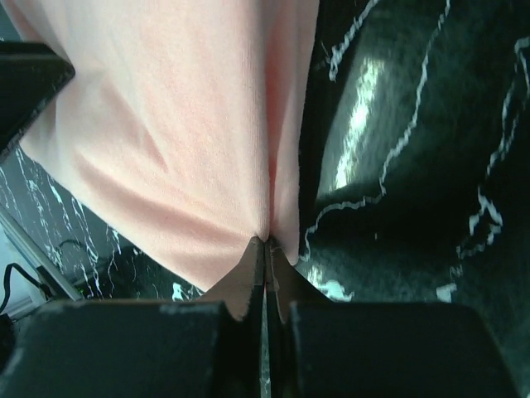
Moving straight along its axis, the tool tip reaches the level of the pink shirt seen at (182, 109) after 4.9 cm.
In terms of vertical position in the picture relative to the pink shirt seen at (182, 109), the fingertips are further down.
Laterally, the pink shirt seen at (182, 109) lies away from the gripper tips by 3.8 cm to the left.
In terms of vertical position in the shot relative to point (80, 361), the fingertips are further up.
